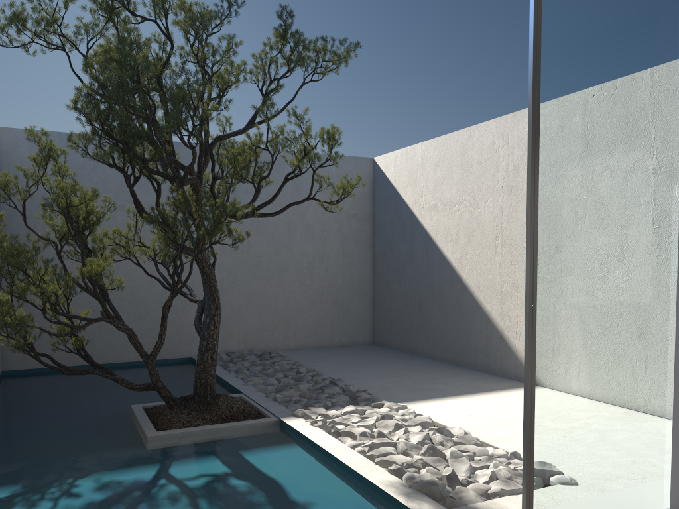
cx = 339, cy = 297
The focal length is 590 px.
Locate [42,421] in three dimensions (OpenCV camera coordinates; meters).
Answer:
(-2.41, 1.01, 4.76)

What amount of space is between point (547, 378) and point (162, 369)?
5.51m

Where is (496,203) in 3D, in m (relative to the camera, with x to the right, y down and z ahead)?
(1.68, -1.01, 6.28)

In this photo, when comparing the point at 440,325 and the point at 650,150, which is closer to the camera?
the point at 650,150

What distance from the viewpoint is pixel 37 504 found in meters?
3.13

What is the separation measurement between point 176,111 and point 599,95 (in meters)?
2.30

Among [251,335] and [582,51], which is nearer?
[582,51]

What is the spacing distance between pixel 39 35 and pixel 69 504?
286cm

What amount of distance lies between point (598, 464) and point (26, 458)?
11.4 feet

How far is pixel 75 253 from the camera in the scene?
4751 mm

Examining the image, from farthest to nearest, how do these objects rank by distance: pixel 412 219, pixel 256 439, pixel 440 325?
1. pixel 412 219
2. pixel 440 325
3. pixel 256 439

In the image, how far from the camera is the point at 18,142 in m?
6.64

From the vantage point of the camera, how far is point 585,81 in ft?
7.95

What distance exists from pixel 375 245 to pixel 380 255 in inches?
7.8

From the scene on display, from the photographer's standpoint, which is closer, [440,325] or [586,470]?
[586,470]

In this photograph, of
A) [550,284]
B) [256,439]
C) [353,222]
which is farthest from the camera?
[353,222]

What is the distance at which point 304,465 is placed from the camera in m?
3.70

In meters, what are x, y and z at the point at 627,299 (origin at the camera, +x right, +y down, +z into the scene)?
(1.28, 0.01, 2.61)

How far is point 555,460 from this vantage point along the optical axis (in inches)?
97.0

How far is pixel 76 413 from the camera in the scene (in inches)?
197

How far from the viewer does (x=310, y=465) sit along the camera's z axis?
12.1 ft

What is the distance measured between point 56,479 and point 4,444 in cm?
96

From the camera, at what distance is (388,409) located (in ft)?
15.8
